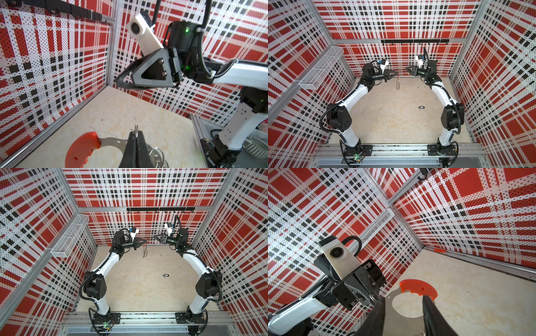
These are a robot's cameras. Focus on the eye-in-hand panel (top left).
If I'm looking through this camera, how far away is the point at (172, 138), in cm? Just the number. 53.5
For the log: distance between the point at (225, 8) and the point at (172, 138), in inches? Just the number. 27.5
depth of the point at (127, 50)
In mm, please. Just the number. 701
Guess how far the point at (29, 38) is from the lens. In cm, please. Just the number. 28.2
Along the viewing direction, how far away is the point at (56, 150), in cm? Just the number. 36.6
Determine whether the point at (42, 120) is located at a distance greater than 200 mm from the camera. Yes.
